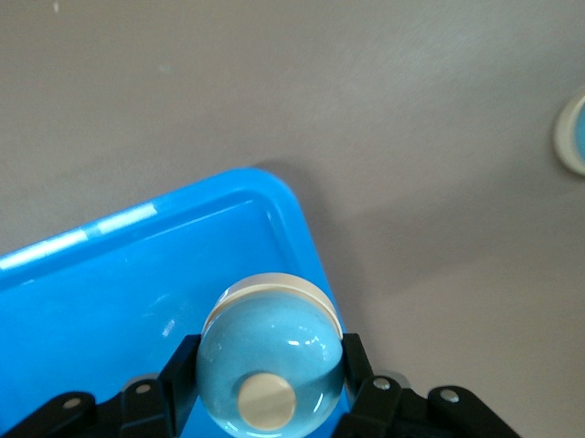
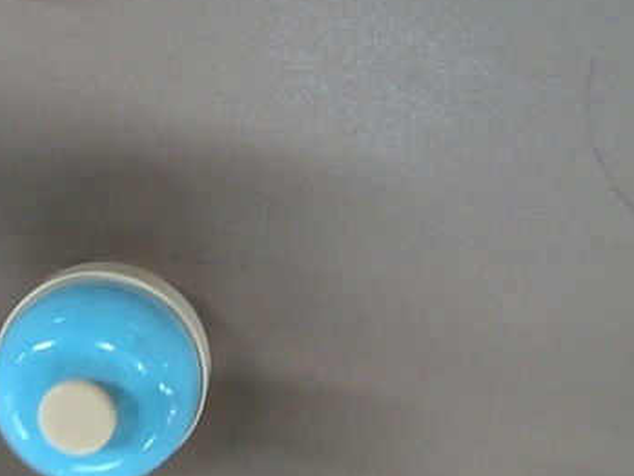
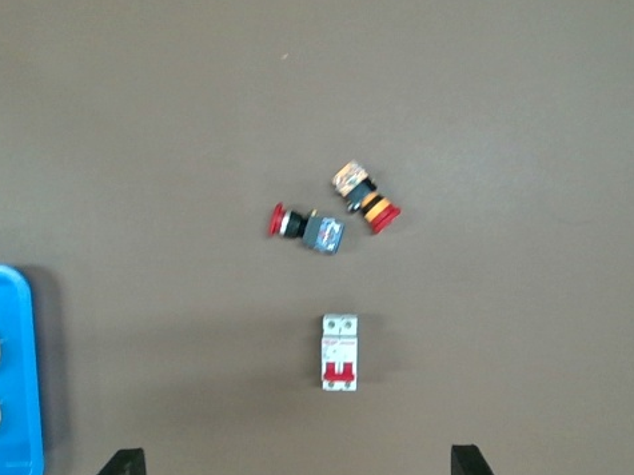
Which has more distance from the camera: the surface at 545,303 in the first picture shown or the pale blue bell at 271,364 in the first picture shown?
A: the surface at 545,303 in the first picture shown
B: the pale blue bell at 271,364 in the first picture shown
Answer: A
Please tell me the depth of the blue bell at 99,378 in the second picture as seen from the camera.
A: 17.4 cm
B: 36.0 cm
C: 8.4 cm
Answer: A
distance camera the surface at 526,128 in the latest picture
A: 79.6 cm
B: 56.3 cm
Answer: B
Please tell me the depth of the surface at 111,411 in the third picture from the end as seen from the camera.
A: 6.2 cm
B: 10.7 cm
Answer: B
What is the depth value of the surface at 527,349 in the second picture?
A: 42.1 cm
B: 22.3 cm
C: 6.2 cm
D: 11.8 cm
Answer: B
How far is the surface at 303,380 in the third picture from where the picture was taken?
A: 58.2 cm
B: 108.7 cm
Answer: A
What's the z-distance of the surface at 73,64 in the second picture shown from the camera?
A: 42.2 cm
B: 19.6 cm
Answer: B
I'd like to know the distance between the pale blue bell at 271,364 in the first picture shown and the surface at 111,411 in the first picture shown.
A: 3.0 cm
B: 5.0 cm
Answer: B
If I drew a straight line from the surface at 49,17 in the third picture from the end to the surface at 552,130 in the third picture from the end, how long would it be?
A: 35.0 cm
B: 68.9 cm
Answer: A
